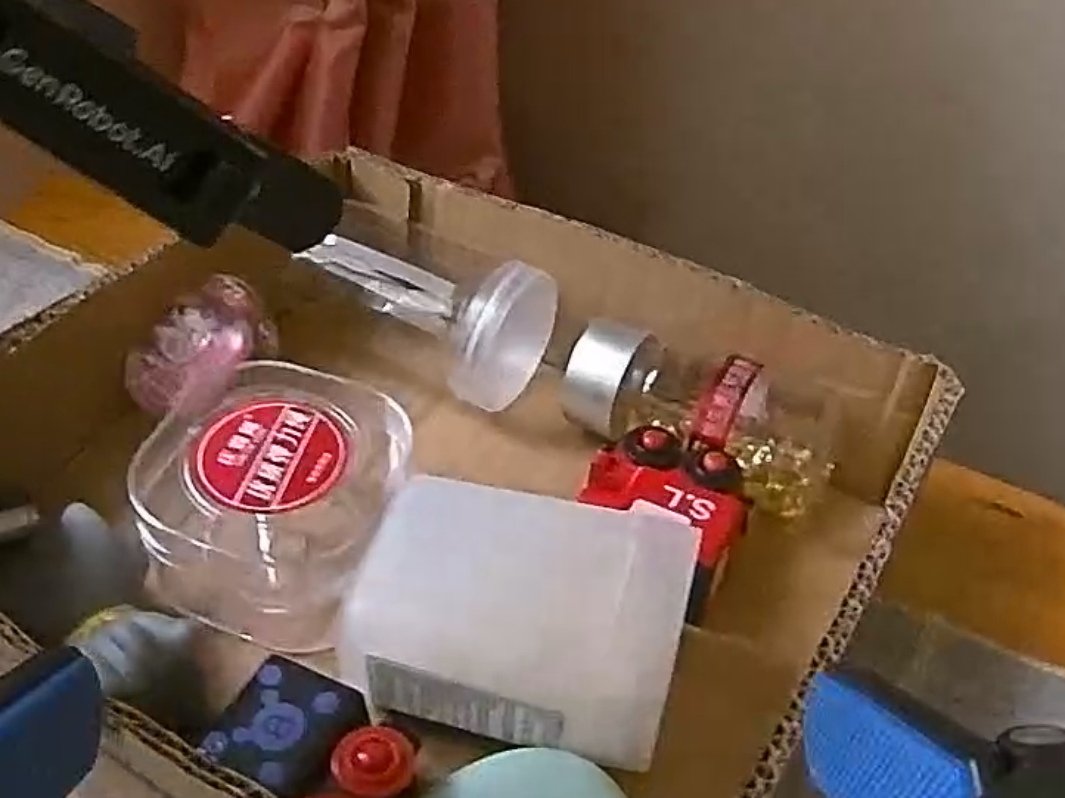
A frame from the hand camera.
On a centred gripper, which side is a bumper pad against the box at (31, 412) least needed, right or left? Return JSON.
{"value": "right"}
To bring the box at (31, 412) to the middle of the view, should the image content be dragged left or right? Return JSON.
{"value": "right"}
